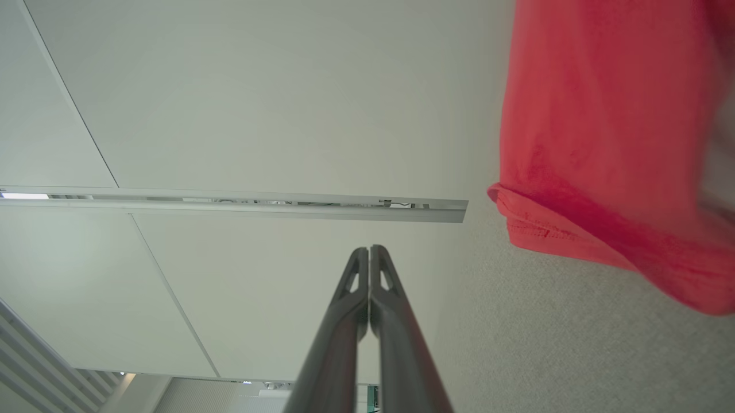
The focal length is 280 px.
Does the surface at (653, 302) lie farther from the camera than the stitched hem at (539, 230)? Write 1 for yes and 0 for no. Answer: 0
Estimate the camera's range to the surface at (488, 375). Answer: 32.6 cm.
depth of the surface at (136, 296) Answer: 101.5 cm.
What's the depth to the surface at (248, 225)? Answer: 84.5 cm.
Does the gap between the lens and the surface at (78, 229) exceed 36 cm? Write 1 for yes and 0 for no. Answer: 1
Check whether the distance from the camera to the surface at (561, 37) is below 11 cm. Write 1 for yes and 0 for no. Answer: 0
